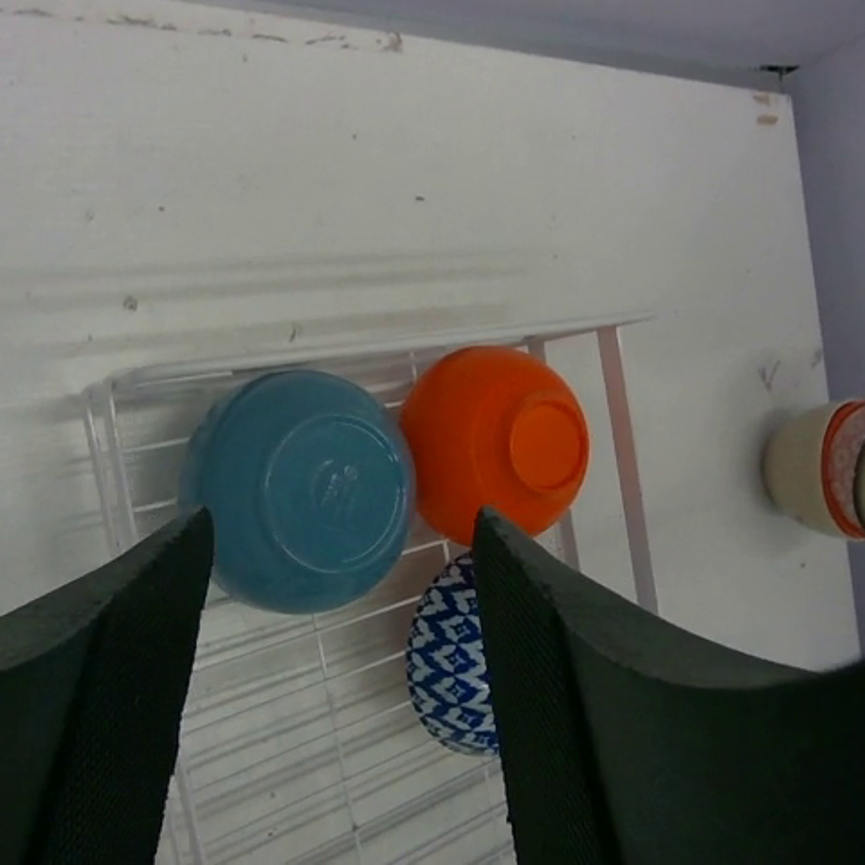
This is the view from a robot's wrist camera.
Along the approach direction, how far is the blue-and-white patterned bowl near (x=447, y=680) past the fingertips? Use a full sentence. Along where the gripper points, the separation between its tips and the blue-and-white patterned bowl near (x=447, y=680) is 0.063 m.
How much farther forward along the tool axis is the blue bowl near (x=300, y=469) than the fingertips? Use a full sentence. The fingertips would draw even with the blue bowl near (x=300, y=469) after a forward move of 0.107 m.
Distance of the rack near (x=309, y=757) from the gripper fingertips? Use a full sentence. The rack near (x=309, y=757) lies roughly 0.289 m from the fingertips.
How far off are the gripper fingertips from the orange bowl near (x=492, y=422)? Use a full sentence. The distance separating the orange bowl near (x=492, y=422) from the fingertips is 0.207 m.
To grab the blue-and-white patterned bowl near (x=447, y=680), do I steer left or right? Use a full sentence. Horizontally, the blue-and-white patterned bowl near (x=447, y=680) is offset from the gripper to the right.
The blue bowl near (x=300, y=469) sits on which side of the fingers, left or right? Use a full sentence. To center on the blue bowl near (x=300, y=469), the arm must translate left.
